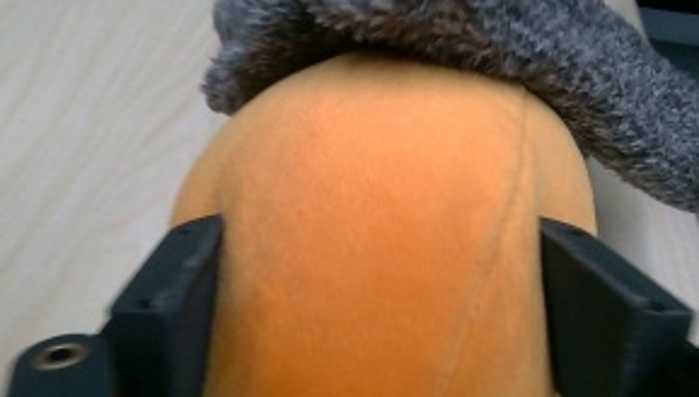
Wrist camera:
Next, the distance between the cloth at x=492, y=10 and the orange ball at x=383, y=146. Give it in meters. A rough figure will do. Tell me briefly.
Between the cloth at x=492, y=10 and the orange ball at x=383, y=146, the distance is 0.05 m.
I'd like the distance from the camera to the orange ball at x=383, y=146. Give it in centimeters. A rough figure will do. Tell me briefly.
The range from the camera to the orange ball at x=383, y=146 is 9 cm.
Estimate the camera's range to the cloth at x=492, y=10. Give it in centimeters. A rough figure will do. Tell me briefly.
Looking through the camera, the cloth at x=492, y=10 is about 12 cm away.
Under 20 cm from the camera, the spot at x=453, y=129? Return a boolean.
true
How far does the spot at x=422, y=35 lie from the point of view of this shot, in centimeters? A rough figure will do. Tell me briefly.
The estimated depth of the spot at x=422, y=35 from the camera is 12 cm.
